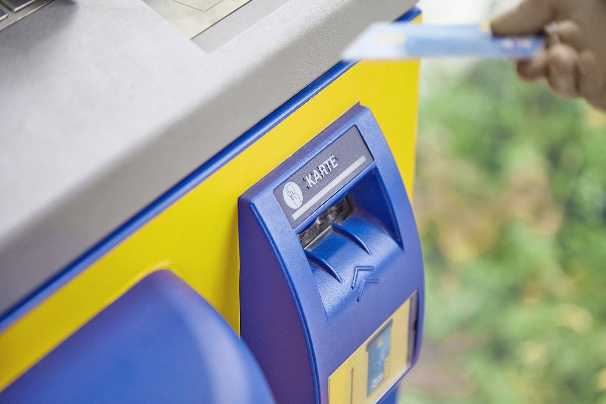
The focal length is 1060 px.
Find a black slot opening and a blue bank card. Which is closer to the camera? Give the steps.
Black slot opening: pixel (325, 222), depth ≈ 61.6 cm
Blue bank card: pixel (438, 42), depth ≈ 50.3 cm
Compare the depths: 50.3 < 61.6
Answer: blue bank card
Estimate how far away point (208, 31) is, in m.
0.537
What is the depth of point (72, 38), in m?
0.519
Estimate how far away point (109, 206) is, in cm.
48.5
